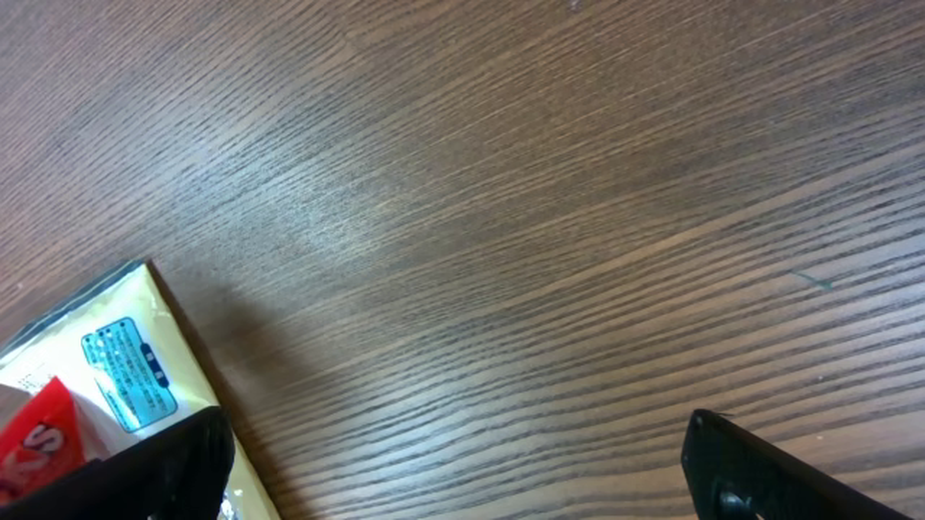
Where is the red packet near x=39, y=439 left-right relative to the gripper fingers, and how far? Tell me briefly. 22.0 centimeters to the left, approximately.
